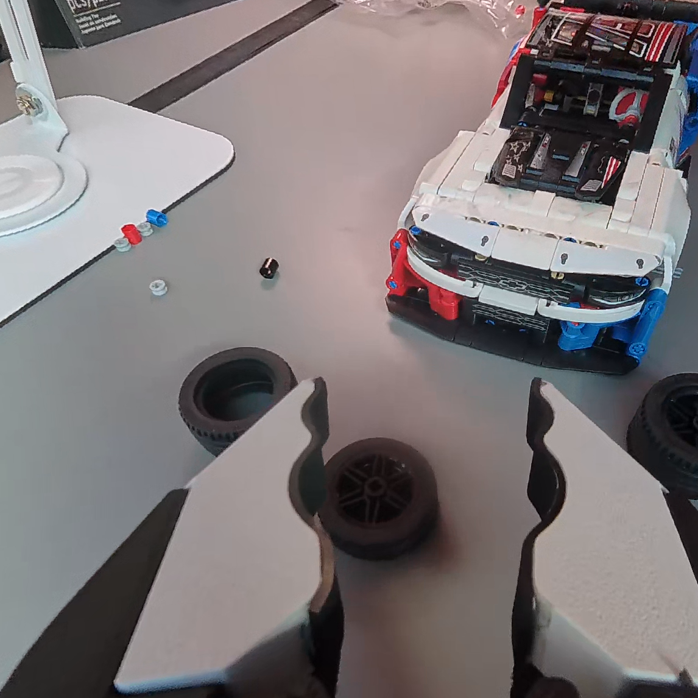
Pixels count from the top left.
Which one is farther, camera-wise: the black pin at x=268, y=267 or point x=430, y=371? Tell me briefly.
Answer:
The black pin at x=268, y=267 is further.
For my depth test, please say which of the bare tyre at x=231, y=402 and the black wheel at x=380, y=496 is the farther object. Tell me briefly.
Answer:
It would be the bare tyre.
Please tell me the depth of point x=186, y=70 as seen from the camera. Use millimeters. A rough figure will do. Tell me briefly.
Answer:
It's roughly 459 millimetres from the lens.
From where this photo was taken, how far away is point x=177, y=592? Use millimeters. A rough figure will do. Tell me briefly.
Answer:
Looks like 72 millimetres.
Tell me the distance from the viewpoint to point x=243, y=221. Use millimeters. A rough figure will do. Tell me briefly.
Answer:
I'd estimate 309 millimetres.
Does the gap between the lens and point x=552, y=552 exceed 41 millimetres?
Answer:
Yes
